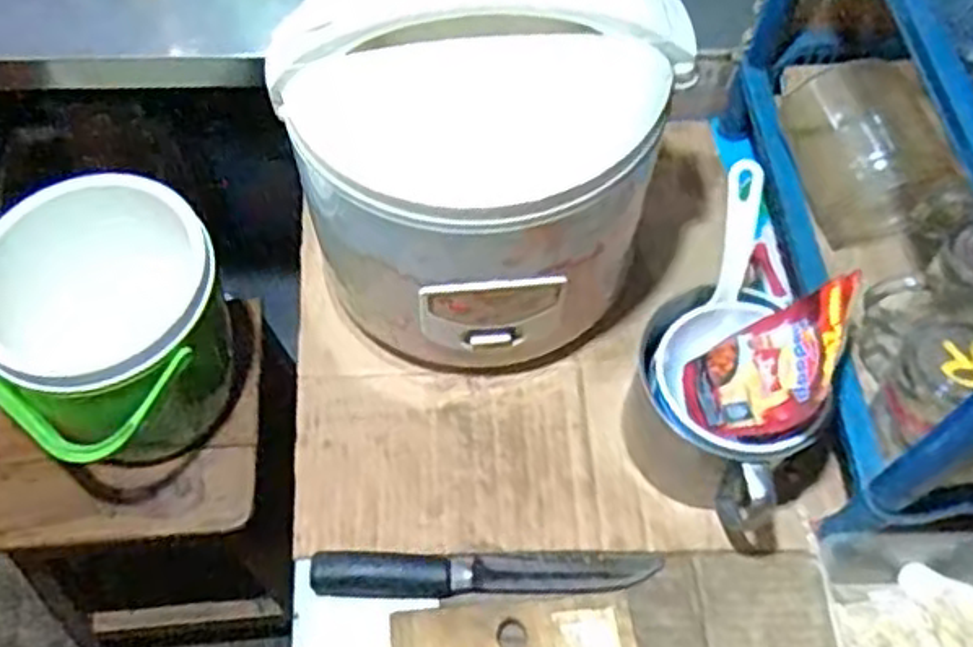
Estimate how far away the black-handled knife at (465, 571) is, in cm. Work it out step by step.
Edges: (309, 573), (655, 573)
Physical span parallel to the image plane ≈ 23.0 cm
Span in pixels = 655 - 309 = 346 px
Focal length ≈ 920 px
Depth = focal length * physical span / span in pixels = 920 * 23.0 / 346 = 61.2 cm
